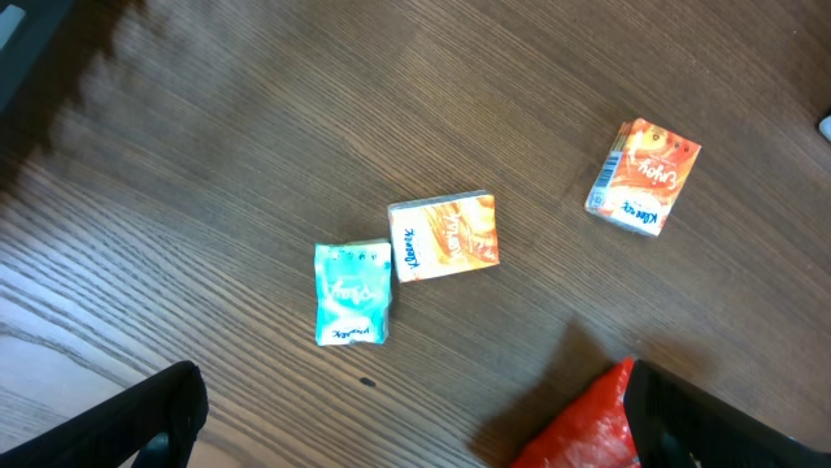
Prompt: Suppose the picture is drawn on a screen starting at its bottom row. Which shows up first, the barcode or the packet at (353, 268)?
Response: the packet

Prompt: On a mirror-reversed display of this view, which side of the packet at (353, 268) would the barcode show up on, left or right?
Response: left

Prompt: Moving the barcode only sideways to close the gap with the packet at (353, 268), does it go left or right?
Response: left

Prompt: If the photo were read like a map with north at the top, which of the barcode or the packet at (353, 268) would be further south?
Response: the packet

